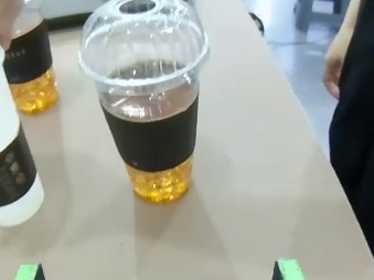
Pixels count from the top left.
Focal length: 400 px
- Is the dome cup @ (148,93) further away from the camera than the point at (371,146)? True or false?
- False
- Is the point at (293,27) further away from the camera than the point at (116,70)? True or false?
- True
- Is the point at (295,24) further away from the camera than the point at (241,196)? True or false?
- True
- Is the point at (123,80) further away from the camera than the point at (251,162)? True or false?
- False
